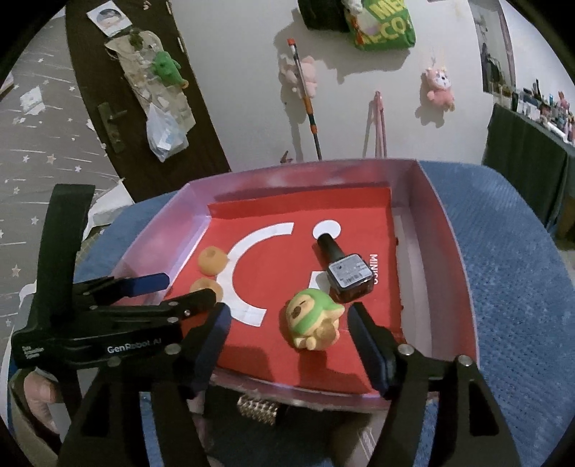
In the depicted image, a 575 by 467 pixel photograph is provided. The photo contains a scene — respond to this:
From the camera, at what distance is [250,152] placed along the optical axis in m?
1.406

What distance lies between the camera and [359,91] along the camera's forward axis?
93.2 centimetres

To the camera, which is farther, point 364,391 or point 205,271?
point 205,271

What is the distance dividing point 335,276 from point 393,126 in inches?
49.32

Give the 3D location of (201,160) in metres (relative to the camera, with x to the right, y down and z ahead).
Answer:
(-0.539, -0.558, 1.222)

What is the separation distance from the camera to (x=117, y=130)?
63.4cm

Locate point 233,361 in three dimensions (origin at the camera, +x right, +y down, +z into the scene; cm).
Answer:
(-4.7, 9.5, 16.7)

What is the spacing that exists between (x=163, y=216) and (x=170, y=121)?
34.55 inches

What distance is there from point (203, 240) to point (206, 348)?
24.6 centimetres

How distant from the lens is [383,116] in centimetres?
99.1

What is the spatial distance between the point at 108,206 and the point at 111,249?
411mm

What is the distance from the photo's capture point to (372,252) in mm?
210

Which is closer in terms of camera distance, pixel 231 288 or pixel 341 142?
pixel 231 288

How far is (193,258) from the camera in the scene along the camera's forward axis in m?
0.278

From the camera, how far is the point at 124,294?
0.166 m

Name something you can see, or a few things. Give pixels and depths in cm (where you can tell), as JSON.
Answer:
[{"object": "tray", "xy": [449, 230], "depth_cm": 12.3}, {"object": "blue textured cloth", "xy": [510, 280]}, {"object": "bottle", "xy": [345, 272], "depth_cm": 17.8}]

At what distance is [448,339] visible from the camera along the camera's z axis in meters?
0.103

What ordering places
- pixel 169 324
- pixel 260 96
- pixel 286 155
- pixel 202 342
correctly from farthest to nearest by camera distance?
pixel 286 155 → pixel 260 96 → pixel 169 324 → pixel 202 342
